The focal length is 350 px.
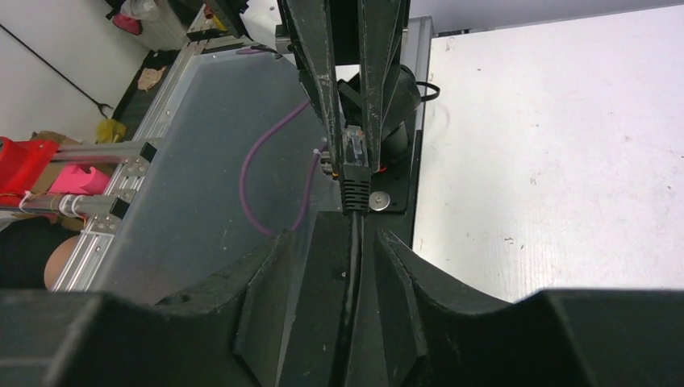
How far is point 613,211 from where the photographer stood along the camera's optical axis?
379 millimetres

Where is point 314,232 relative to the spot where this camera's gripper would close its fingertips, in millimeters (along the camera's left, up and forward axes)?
(31, -36, 328)

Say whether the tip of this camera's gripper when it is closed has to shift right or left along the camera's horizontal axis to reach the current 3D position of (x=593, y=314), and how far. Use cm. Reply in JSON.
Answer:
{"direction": "right", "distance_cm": 2.7}

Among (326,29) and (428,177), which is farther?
(428,177)

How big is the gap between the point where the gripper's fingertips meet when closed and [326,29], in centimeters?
9.1

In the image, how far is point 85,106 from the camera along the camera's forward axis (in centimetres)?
211.1

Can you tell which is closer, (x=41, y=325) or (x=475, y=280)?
(x=41, y=325)

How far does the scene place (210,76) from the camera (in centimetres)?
75.3

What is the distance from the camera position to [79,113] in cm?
208.0

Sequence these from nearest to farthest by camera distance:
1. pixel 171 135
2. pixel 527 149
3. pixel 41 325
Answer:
1. pixel 41 325
2. pixel 527 149
3. pixel 171 135

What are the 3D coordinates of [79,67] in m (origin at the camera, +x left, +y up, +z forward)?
(1.555, 0.753, 2.069)

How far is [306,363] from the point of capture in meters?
0.397

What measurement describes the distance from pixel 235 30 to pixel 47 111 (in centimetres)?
207.8

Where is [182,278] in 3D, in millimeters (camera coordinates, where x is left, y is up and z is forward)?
(231, -126, 514)

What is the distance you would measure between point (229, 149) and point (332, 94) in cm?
49.7

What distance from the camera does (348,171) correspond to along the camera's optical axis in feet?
0.512

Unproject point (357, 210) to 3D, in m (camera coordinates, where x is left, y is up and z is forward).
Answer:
(-0.008, -0.007, 0.150)

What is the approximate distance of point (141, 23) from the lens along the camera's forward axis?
2240mm

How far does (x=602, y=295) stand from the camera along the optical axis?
0.034 m

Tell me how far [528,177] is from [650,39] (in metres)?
0.270

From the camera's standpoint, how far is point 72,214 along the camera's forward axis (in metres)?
0.649

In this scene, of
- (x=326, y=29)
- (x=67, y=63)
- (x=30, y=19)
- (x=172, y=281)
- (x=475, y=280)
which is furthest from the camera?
(x=67, y=63)

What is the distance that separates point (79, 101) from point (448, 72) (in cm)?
233.5

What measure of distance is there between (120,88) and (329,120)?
2.688m

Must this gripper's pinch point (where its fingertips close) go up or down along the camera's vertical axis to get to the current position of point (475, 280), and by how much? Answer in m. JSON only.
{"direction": "down", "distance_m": 0.079}

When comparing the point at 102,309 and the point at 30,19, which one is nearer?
the point at 102,309

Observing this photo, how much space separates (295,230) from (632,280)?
384mm
